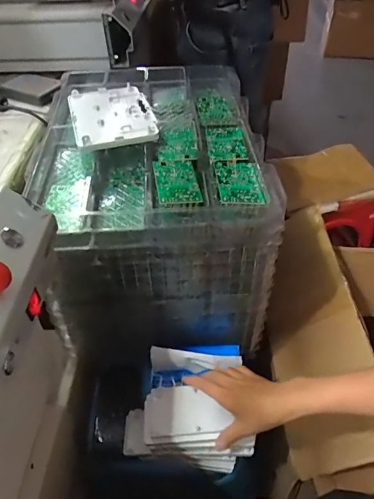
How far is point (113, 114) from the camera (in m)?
0.664
